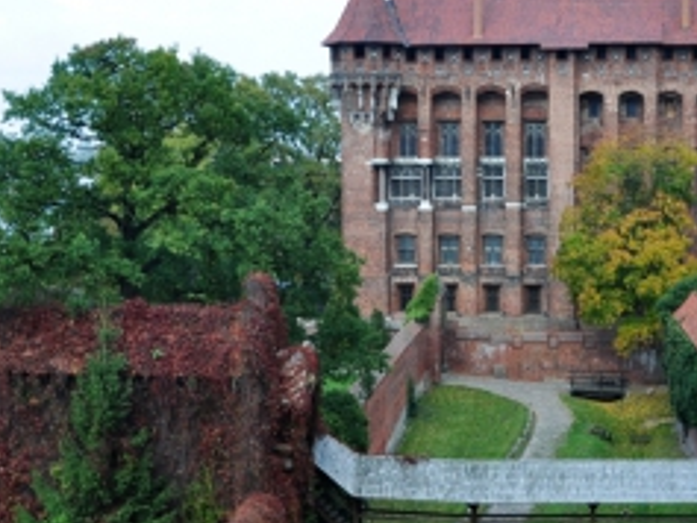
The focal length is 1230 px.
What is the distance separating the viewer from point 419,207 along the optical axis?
53.2 meters

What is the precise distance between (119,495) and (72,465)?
1.02 m

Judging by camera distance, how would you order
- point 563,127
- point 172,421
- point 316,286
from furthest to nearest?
point 563,127, point 316,286, point 172,421

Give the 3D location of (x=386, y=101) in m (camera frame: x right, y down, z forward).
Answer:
(1.65, -6.80, 52.01)

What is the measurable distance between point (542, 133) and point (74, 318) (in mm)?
32108

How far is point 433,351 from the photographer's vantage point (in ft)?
154

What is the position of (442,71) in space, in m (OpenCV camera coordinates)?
(4.03, -8.12, 52.18)

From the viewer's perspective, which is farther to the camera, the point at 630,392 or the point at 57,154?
the point at 630,392

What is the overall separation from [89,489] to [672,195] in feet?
89.0

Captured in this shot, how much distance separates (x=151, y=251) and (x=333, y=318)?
4.56 metres

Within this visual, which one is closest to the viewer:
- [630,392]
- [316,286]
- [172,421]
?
[172,421]

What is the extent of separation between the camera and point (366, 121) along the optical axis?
5251 cm

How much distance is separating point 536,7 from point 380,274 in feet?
43.6

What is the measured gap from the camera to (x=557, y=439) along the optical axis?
37.3m

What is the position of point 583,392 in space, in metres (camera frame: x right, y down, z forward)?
(8.49, 4.73, 43.93)

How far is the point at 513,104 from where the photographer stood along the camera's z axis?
51.9 m

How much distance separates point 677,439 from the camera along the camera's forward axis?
36239 millimetres

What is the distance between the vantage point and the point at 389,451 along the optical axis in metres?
36.0

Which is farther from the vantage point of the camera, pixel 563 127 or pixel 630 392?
pixel 563 127

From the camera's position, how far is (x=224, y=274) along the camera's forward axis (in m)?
27.5

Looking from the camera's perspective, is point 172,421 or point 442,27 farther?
point 442,27

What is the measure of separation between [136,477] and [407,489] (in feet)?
16.4

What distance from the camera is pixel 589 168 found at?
150ft
